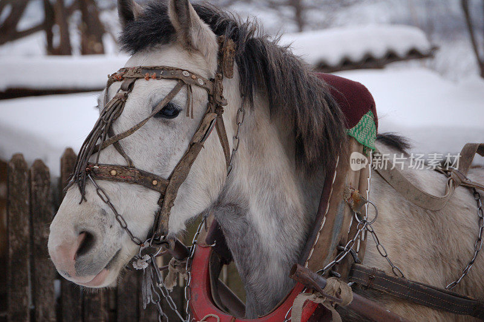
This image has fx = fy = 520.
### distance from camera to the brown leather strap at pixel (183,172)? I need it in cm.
108 centimeters.

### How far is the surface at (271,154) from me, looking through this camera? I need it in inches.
48 inches.

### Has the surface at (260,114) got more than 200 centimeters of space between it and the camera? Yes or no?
No.

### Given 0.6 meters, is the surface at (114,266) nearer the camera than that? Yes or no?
No.

